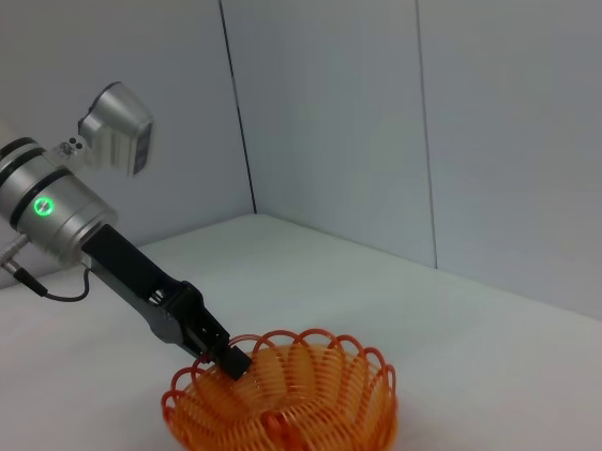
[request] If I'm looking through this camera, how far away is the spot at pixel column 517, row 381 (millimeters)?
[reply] 462 millimeters.
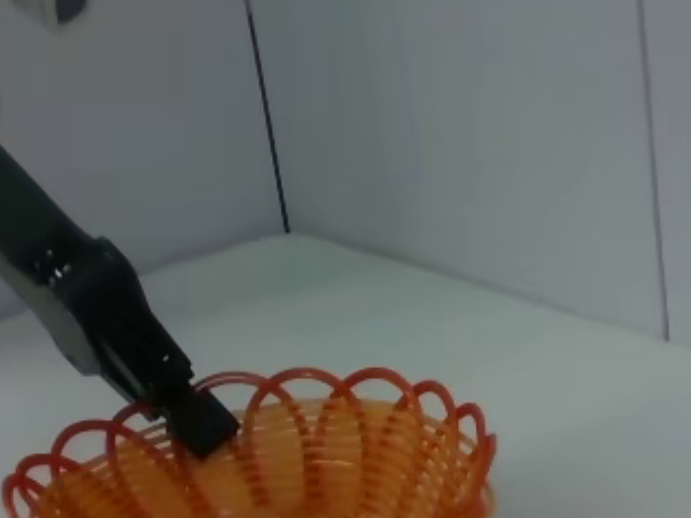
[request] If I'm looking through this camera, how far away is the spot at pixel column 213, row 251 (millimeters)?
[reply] 979 millimeters.
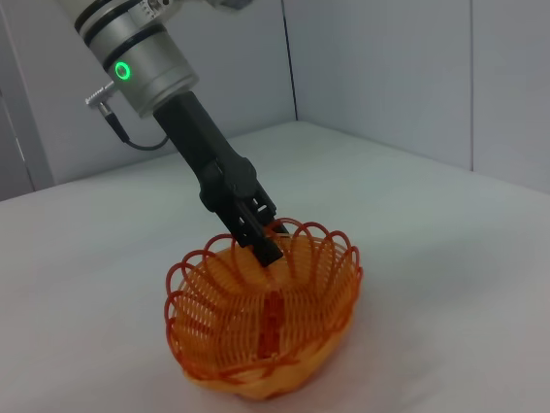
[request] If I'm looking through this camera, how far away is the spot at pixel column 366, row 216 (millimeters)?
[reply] 584 millimeters.
